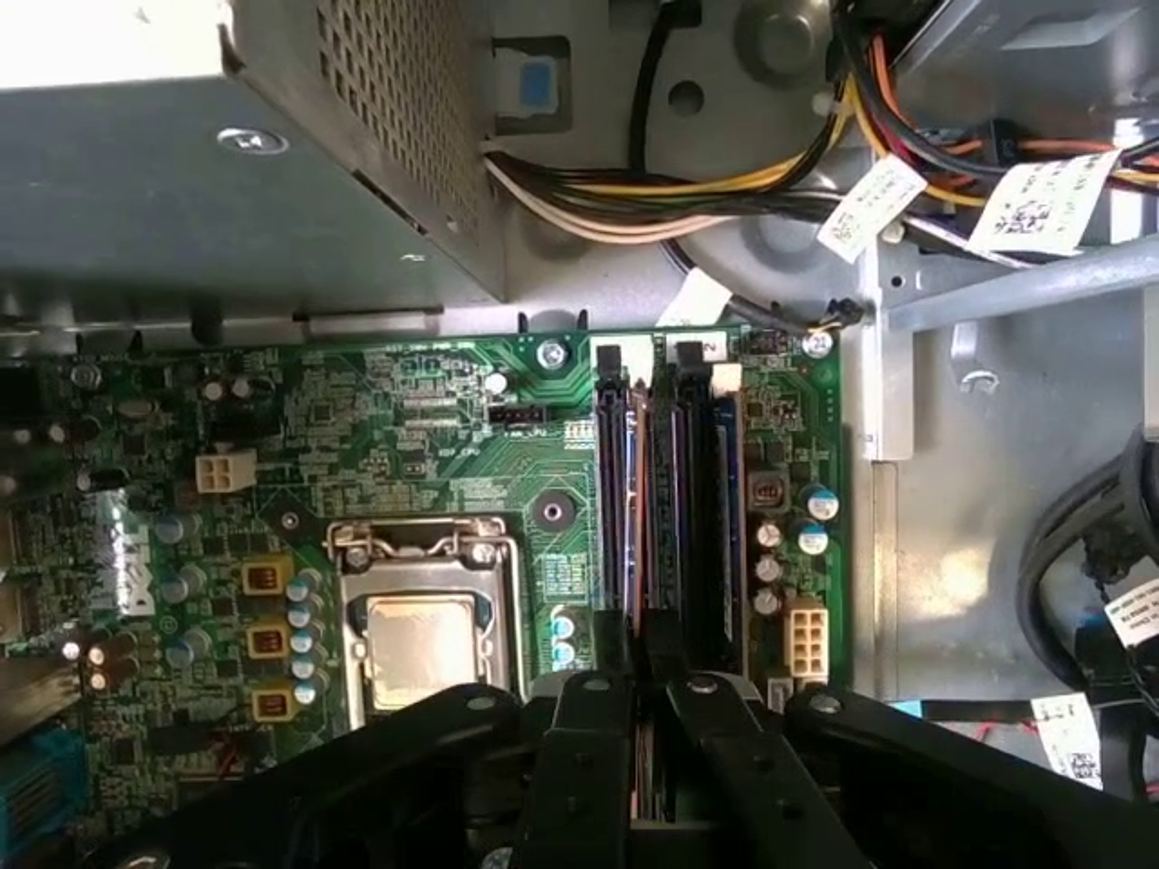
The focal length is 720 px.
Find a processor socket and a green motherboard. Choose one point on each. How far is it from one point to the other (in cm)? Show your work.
Processor socket: pixel (428, 587), depth ≈ 19.9 cm
Green motherboard: pixel (207, 502), depth ≈ 20.4 cm
Offset across the image ≈ 6.9 cm
Depth offset = 20.4 - 19.9 = 0.5 cm
Distance = sqrt(offset across the image^2 + depth offset^2) = sqrt(6.9^2 + 0.5^2) = 6.9 cm
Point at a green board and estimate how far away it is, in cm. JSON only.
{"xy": [364, 429], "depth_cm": 20.1}
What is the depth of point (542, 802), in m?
0.081
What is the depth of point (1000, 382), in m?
0.211
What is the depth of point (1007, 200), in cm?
9.7
